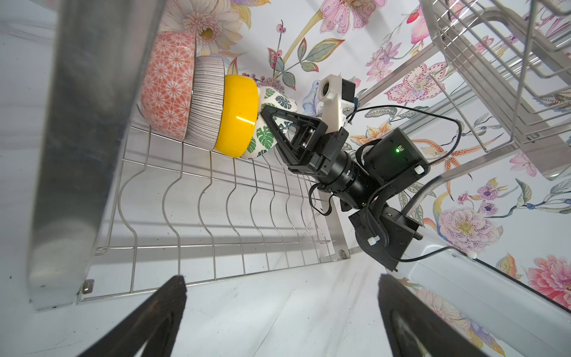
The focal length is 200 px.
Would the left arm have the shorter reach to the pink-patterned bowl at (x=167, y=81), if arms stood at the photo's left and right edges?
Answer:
yes
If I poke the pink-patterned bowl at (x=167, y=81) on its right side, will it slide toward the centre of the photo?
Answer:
no
